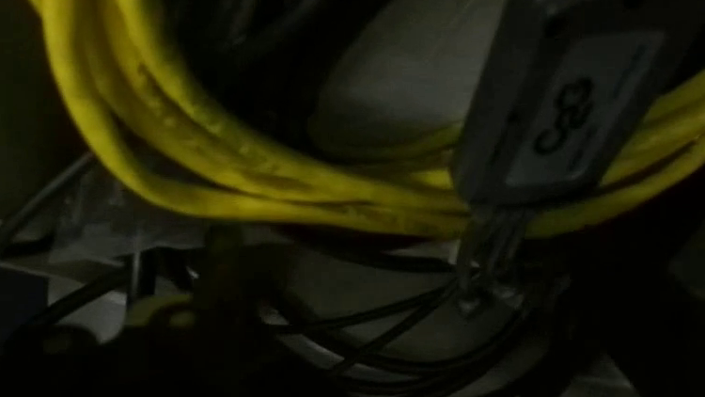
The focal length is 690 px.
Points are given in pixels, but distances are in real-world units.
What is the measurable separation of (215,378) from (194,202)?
56 mm

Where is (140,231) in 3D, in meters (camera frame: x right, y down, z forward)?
(-0.052, 0.008, 0.167)

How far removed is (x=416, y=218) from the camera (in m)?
0.16

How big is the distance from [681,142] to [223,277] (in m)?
0.10

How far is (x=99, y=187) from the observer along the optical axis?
15.8cm

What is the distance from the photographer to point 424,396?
230 millimetres

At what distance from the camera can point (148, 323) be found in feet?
0.38

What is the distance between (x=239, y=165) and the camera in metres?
0.14

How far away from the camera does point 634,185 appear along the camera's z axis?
0.511ft

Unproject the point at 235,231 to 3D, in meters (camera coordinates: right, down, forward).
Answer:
(-0.026, 0.007, 0.151)

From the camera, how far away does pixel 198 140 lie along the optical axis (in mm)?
132

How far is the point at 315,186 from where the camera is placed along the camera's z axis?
14.4cm
